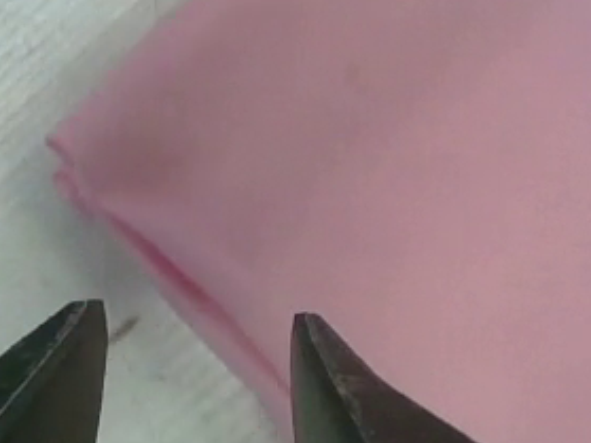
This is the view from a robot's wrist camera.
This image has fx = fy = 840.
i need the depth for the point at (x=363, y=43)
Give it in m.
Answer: Roughly 0.225 metres
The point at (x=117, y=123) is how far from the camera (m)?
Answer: Roughly 0.215 metres
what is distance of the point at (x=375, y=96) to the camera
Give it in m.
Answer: Roughly 0.228 metres
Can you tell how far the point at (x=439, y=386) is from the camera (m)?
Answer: Roughly 0.246 metres
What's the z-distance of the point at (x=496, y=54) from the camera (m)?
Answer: Roughly 0.234 metres
